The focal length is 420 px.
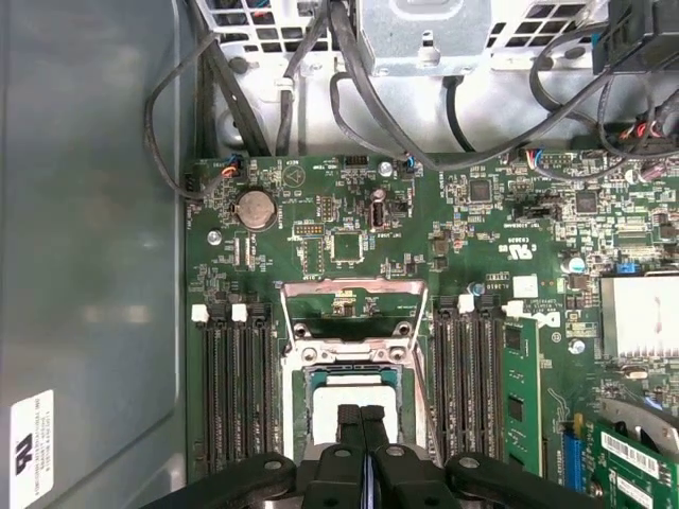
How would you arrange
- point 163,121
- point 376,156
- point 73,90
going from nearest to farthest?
point 73,90 → point 163,121 → point 376,156

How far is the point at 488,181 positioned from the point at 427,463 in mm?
167

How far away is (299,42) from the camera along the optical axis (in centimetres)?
23.2

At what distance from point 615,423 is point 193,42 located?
29.2 cm

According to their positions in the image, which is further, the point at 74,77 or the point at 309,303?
the point at 309,303

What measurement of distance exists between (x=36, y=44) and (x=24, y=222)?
0.05 meters

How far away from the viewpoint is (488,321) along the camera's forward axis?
0.727 ft

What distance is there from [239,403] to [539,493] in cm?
16.8

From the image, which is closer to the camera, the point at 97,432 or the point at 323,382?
the point at 97,432

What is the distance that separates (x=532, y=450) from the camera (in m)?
0.20

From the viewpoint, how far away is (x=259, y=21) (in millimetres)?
212

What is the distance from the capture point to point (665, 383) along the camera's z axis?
8.82 inches

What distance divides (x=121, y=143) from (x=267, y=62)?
0.12 m

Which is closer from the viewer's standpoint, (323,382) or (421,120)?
(323,382)

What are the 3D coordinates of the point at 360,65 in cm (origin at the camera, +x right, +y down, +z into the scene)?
(0.9, -7.6, 16.5)

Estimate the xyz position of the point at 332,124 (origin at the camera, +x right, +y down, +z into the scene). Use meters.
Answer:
(-0.003, -0.079, 0.248)

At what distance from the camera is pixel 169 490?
208mm

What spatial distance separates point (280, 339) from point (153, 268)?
0.245 feet

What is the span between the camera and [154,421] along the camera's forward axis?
7.63 inches

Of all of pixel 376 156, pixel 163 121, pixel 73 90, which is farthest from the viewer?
pixel 376 156

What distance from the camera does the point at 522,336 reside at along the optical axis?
201mm

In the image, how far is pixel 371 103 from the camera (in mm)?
175

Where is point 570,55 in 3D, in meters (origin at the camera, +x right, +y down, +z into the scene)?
(0.138, -0.121, 0.247)
